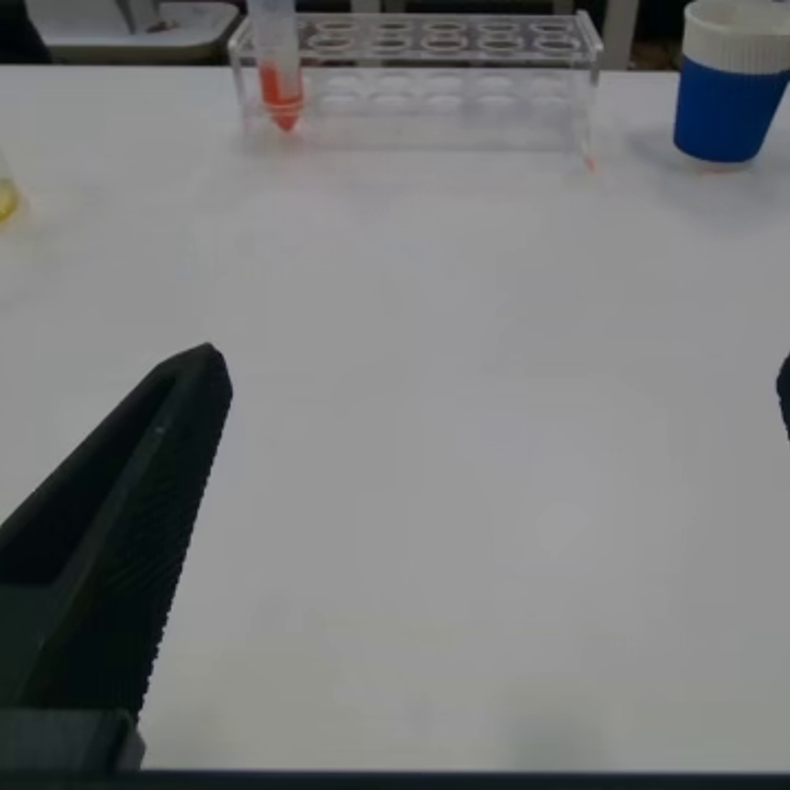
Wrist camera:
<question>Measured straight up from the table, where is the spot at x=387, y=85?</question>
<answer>The spot at x=387, y=85 is 42 mm above the table.</answer>
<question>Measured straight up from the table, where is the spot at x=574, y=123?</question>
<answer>The spot at x=574, y=123 is 20 mm above the table.</answer>
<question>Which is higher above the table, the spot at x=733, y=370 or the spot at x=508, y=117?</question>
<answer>Of the spot at x=733, y=370 and the spot at x=508, y=117, the spot at x=508, y=117 is higher.</answer>
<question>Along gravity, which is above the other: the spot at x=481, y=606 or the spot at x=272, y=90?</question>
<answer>Of the spot at x=481, y=606 and the spot at x=272, y=90, the spot at x=272, y=90 is higher.</answer>
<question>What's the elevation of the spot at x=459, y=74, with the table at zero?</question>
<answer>Measured up from the table, the spot at x=459, y=74 is at 49 mm.</answer>
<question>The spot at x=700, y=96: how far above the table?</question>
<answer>Measured up from the table, the spot at x=700, y=96 is at 50 mm.</answer>
